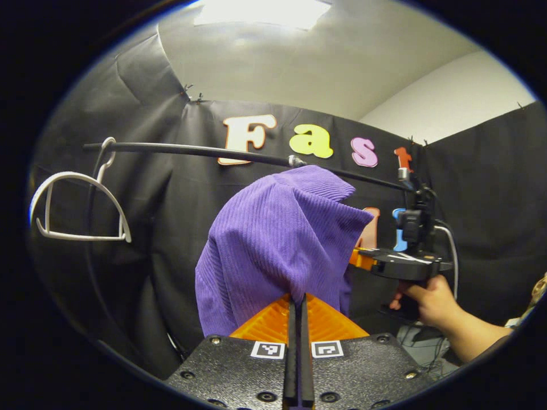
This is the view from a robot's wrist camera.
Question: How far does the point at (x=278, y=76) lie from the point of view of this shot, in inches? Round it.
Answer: 68 in

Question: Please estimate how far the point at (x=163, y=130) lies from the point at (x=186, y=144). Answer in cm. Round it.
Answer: 16 cm

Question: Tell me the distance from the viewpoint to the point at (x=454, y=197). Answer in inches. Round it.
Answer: 23 in

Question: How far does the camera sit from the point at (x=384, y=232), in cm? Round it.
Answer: 75 cm

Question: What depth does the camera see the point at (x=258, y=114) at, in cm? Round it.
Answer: 90 cm

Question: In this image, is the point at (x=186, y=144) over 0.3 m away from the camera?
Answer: Yes

